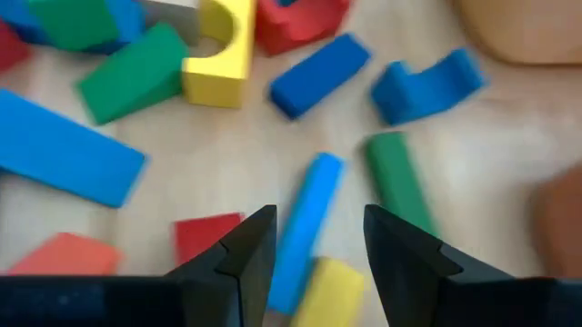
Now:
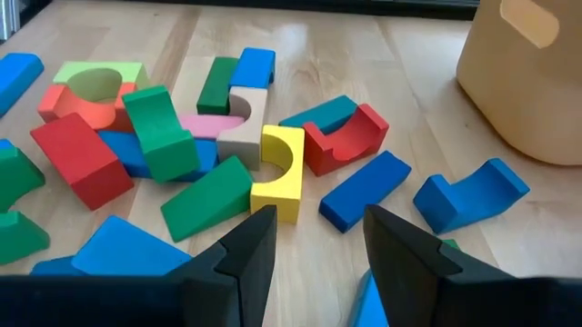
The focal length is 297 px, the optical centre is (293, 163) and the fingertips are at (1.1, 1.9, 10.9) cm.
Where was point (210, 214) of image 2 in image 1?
[137, 95]
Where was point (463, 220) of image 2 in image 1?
[417, 113]
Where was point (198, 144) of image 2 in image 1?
[115, 5]
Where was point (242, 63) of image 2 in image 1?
out of view
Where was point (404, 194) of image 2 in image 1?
[361, 84]
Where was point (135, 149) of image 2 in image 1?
[21, 4]
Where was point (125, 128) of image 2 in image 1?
out of view
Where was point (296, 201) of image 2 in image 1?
[238, 82]
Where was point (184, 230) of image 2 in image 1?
[107, 111]
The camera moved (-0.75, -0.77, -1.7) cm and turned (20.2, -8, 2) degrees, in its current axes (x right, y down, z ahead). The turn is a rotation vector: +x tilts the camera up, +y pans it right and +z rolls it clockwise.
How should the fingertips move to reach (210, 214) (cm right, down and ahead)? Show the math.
Same point in image 1: (137, 95)
Lens distortion: small
Corrected for the turn = (137, 95) rotated by (-20.2, 8, -2) degrees = (188, 206)
Disparity in x = 188 - 210 = -22 px
Pixels from centre = 188 - 293 = -105 px
Depth = (focal length * move right - pixels from centre * move ahead) / disparity = (297 * (-0.75) - (-105) * (-1.7)) / (-22) = (-222.75 - 178.5) / (-22) = -401.25 / (-22) = 18.2 cm
Right of the camera = (x - centre x) * depth / focal length = (210 - 293) * 18.2 / 297 = -5.1 cm
Down from the camera = (y - centre y) * depth / focal length = (214 - 163) * 18.2 / 297 = 3.1 cm
Offset = (right, down, depth) - fingertips = (-5.1, 3.1, 18.2) - (1.1, 1.9, 10.9) = (-6.2, 1.2, 7.3) cm
Between the fingers? no
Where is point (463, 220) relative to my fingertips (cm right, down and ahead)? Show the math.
Same point in image 1: (417, 113)
Lens distortion: small
Corrected for the turn = (417, 113) rotated by (-20.2, 8, -2) degrees = (469, 214)
Disparity in x = 469 - 463 = 6 px, too small to triangulate
Depth by eye: about 18.9 cm
Right of the camera = (x - centre x) * depth / focal length = (463 - 293) * 18.9 / 297 = 10.8 cm
Down from the camera = (y - centre y) * depth / focal length = (220 - 163) * 18.9 / 297 = 3.6 cm
Offset = (right, down, depth) - fingertips = (10.8, 3.6, 18.9) - (1.1, 1.9, 10.9) = (9.7, 1.7, 8.0) cm
Between the fingers? no
